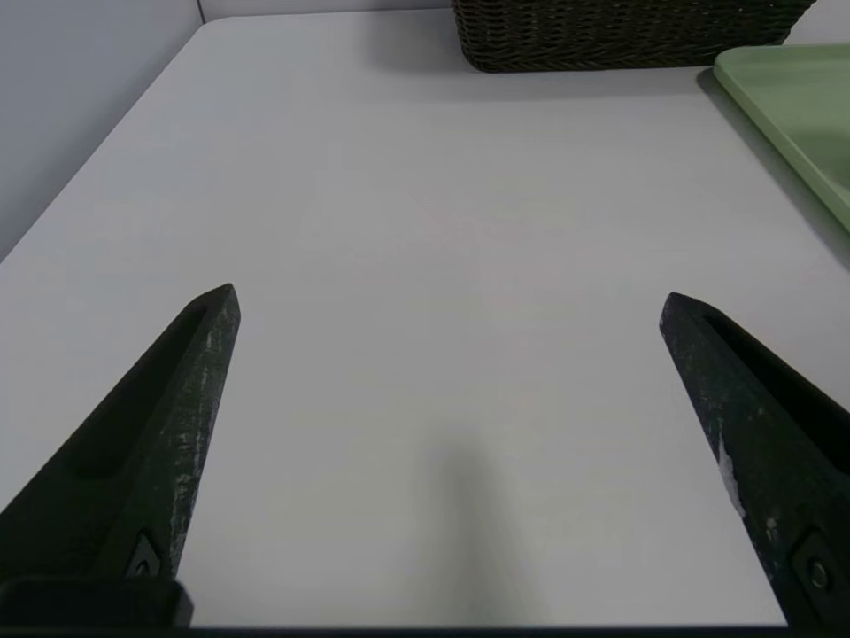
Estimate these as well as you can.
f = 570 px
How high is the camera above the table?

Around 17.4 centimetres

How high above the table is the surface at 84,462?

Around 11.1 centimetres

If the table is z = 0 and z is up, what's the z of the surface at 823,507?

Around 10.2 centimetres

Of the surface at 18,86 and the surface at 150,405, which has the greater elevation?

The surface at 150,405

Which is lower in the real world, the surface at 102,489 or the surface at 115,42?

The surface at 115,42

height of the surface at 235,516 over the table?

Around 0.0 centimetres

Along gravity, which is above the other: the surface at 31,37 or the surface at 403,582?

The surface at 31,37

